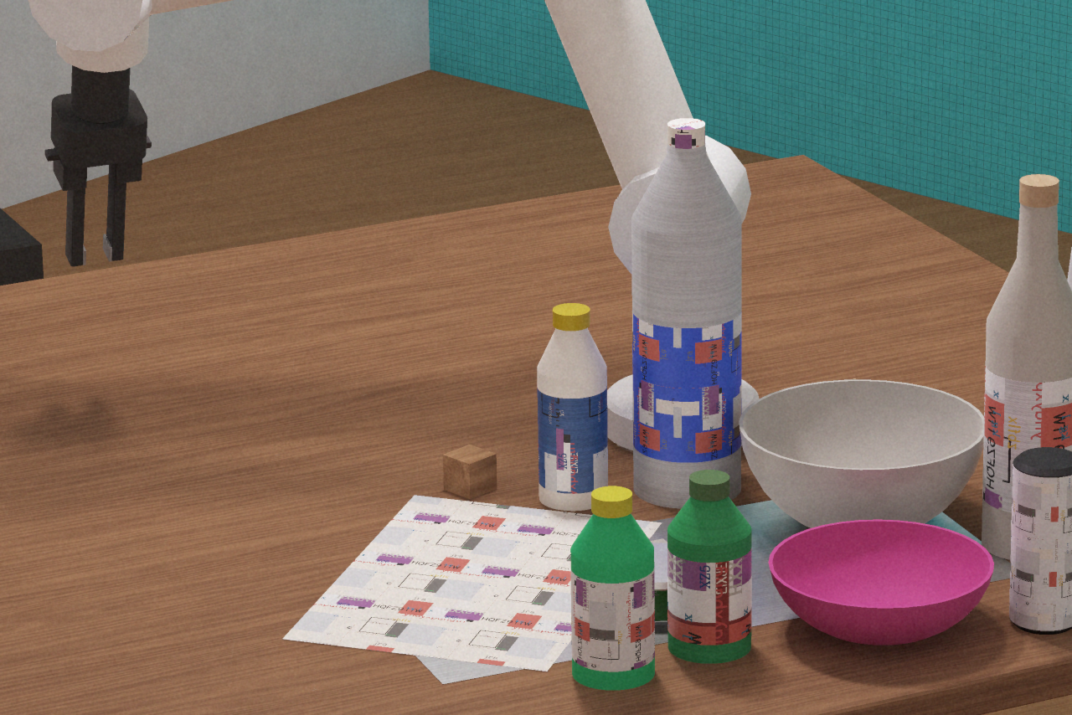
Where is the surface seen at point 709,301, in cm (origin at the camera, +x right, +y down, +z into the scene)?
(13.8, -4.4, 353.9)

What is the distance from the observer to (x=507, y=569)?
137.22 inches

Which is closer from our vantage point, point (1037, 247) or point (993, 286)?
point (1037, 247)

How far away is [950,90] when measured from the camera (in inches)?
271.62

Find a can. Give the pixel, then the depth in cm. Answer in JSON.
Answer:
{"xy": [1042, 542], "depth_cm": 332.6}

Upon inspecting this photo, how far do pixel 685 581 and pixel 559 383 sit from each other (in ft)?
1.029

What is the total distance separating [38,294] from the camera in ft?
13.462

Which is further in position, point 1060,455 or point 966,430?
point 966,430

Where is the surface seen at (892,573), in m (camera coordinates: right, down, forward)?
(0.273, 0.166, 3.427)

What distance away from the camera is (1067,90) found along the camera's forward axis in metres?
6.745

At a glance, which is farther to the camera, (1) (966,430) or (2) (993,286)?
(2) (993,286)

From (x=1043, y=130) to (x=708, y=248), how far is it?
131.68 inches

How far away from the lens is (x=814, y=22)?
7051 millimetres

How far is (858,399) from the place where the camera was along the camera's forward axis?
3.635m

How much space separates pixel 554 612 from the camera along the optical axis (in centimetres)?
340.7

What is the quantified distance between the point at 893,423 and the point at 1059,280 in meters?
0.257

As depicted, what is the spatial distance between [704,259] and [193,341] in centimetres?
63.5

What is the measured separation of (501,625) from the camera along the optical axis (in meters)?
3.385
